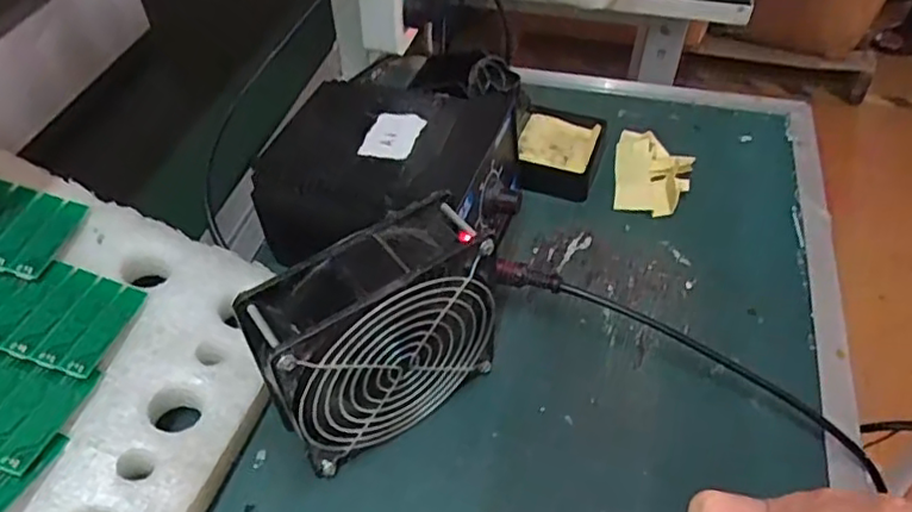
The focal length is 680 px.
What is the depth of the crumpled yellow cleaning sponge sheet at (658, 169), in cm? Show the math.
Opposite edges: (652, 132), (652, 217)
True size ≈ 6.3 cm
Size in pixels = 217 − 132 = 85 px
Depth = focal length × true size ÷ size in pixels = 680 × 6.3 ÷ 85 = 50.4 cm
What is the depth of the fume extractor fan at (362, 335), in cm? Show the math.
Opposite edges: (255, 362), (494, 236)
True size ≈ 13.9 cm
Size in pixels = √((494 − 255)² + (362 − 236)²) = 270 px
Depth = focal length × true size ÷ size in pixels = 680 × 13.9 ÷ 270 = 35.0 cm
